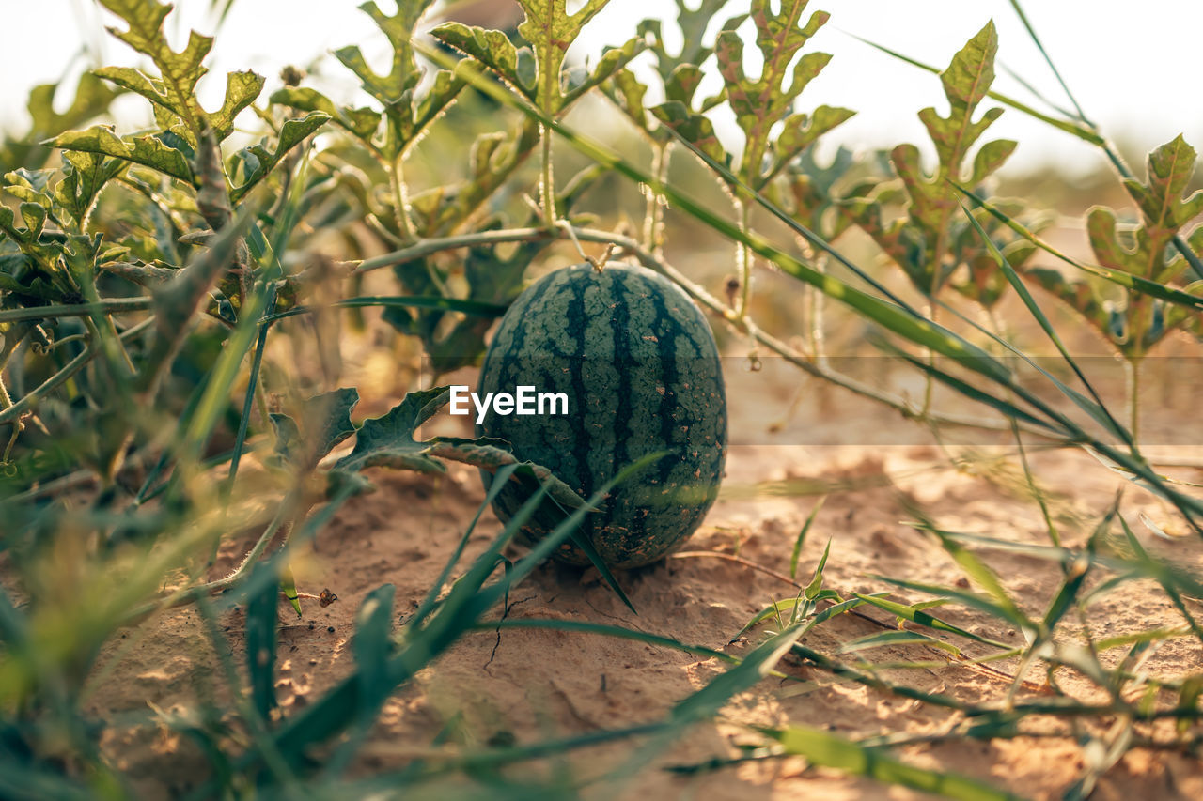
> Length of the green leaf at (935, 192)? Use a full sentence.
Based on the photo, the length of the green leaf at (935, 192) is estimated at 189 mm.
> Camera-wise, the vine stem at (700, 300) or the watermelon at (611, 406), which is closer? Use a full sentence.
Comparing how far the vine stem at (700, 300) and the watermelon at (611, 406) are from the camera, the nearer is the watermelon.
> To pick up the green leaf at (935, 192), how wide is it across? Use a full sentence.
To grasp the green leaf at (935, 192), the gripper must open about 95 mm.
